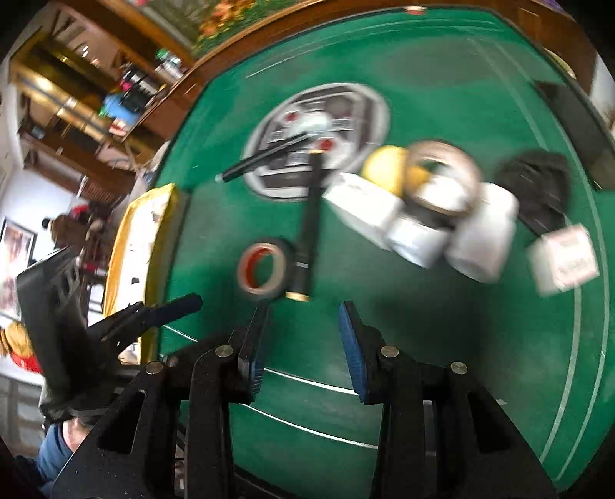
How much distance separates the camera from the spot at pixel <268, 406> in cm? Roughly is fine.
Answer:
approximately 18 cm
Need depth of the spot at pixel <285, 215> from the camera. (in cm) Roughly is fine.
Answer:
approximately 23 cm
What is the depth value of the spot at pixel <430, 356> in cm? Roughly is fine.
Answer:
approximately 13 cm
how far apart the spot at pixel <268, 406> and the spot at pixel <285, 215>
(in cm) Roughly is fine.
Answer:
approximately 18 cm
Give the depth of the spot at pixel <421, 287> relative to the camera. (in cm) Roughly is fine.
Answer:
approximately 15 cm
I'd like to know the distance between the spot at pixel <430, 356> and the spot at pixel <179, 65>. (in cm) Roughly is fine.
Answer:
approximately 169 cm
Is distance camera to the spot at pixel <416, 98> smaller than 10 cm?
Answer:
nope
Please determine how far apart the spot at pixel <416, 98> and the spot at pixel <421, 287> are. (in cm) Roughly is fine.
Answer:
approximately 20 cm
